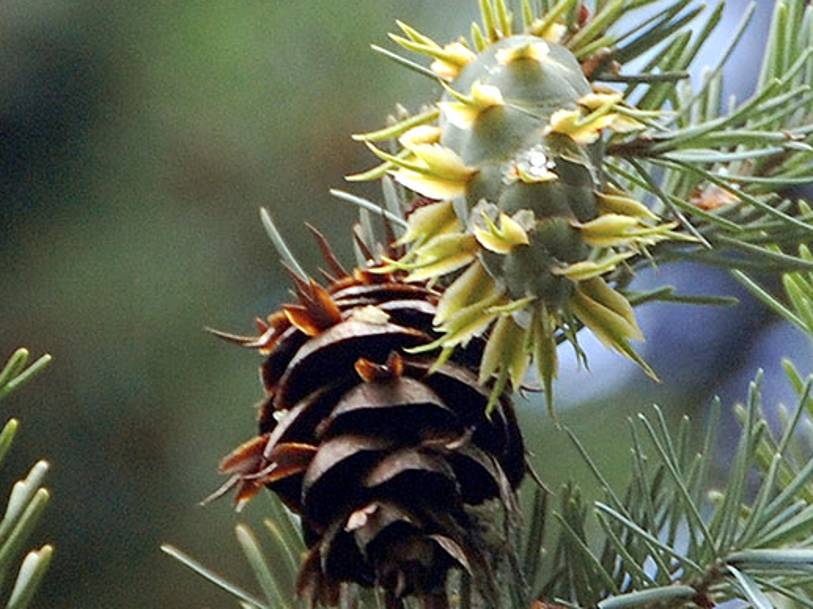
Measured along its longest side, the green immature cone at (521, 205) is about 5.1cm.
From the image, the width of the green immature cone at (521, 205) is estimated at 3.5cm.
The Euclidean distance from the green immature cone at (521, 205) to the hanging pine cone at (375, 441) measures 4.3cm.
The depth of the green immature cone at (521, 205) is 45.9cm.
